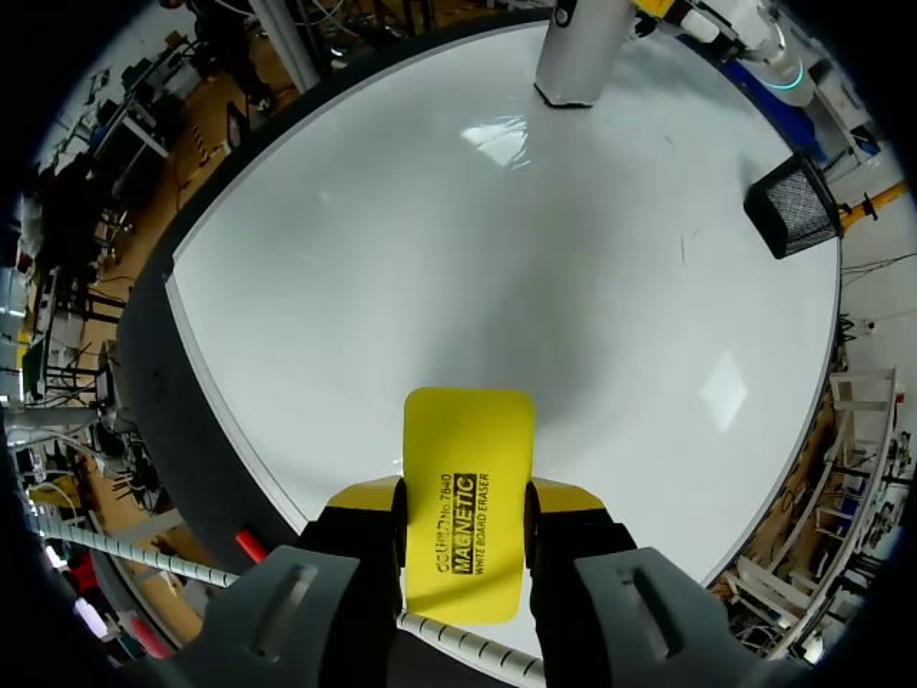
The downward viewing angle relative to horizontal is 84 deg.
